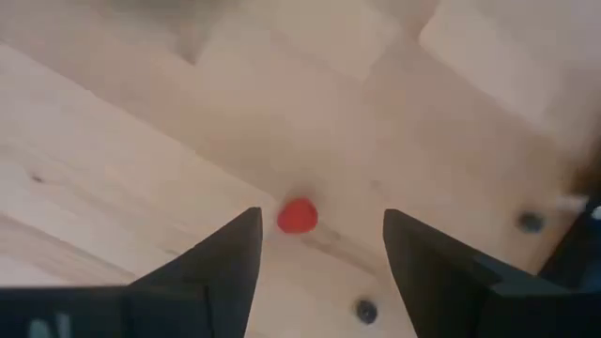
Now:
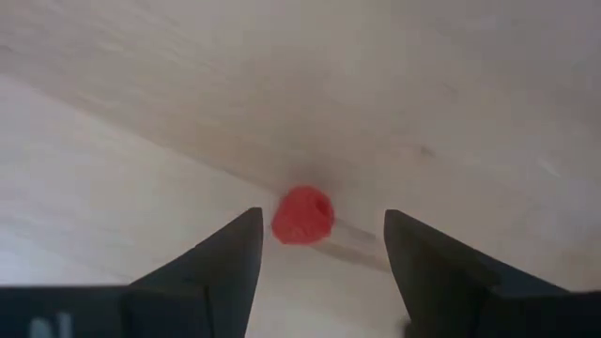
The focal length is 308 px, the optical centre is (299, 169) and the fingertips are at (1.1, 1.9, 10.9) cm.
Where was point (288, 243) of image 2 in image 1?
[287, 232]
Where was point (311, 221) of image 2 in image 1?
[303, 219]
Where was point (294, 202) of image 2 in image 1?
[294, 206]
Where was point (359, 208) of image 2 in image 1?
[334, 214]
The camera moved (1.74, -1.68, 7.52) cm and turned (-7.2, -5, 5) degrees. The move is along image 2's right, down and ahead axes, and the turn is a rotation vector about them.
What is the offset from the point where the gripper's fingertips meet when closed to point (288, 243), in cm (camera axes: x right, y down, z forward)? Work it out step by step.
Match in image 1: (287, 232)
Lens distortion: small
With the camera's turn undone = (287, 232) rotated by (7.2, 5, -5) degrees = (318, 192)
Parallax in y = 192 - 243 = -51 px
Pixels from centre = 192 - 169 = 23 px
Depth = (focal length * move down - pixels from centre * move ahead) / parallax = (308 * (-1.68) - 23 * 7.52) / (-51) = (-517.44 - 172.96) / (-51) = -690.4 / (-51) = 13.5 cm
Right of the camera = (x - centre x) * depth / focal length = (288 - 299) * 13.5 / 308 = -0.5 cm
Down from the camera = (y - centre y) * depth / focal length = (243 - 169) * 13.5 / 308 = 3.2 cm
Offset = (right, down, depth) - fingertips = (-0.5, 3.2, 13.5) - (1.1, 1.9, 10.9) = (-1.6, 1.3, 2.6) cm
Would closing now pinch that exact spot? no
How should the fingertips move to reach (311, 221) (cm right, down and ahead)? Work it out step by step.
Match in image 1: (303, 219)
Lens distortion: small
With the camera's turn undone = (303, 219) rotated by (7.2, 5, -5) degrees = (332, 178)
Parallax in y = 178 - 221 = -43 px
Pixels from centre = 178 - 169 = 9 px
Depth = (focal length * move down - pixels from centre * move ahead) / parallax = (308 * (-1.68) - 9 * 7.52) / (-43) = (-517.44 - 67.68) / (-43) = -585.12 / (-43) = 13.6 cm
Right of the camera = (x - centre x) * depth / focal length = (311 - 299) * 13.6 / 308 = 0.5 cm
Down from the camera = (y - centre y) * depth / focal length = (221 - 169) * 13.6 / 308 = 2.3 cm
Offset = (right, down, depth) - fingertips = (0.5, 2.3, 13.6) - (1.1, 1.9, 10.9) = (-0.6, 0.4, 2.7) cm
Would closing now pinch that exact spot? no
